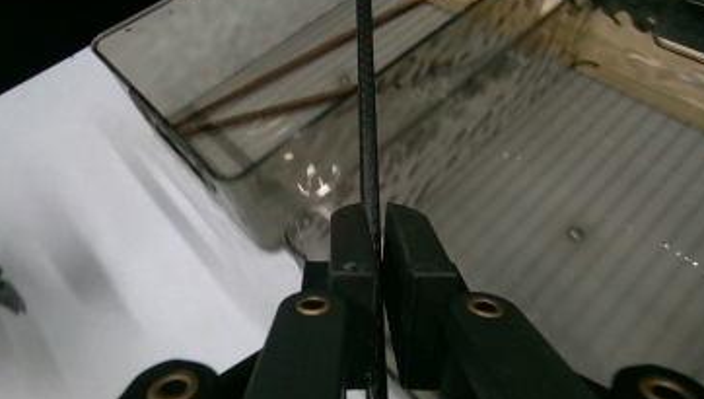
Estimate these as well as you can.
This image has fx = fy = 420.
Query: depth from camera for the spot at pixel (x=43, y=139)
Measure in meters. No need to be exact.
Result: 0.32
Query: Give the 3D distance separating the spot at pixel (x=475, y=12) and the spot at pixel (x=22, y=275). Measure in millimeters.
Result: 314
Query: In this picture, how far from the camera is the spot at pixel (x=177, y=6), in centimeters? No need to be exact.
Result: 27
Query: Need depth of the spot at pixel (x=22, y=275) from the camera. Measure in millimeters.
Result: 254
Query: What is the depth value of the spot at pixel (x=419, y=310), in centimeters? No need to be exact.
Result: 7
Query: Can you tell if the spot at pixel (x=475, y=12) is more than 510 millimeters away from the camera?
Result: No
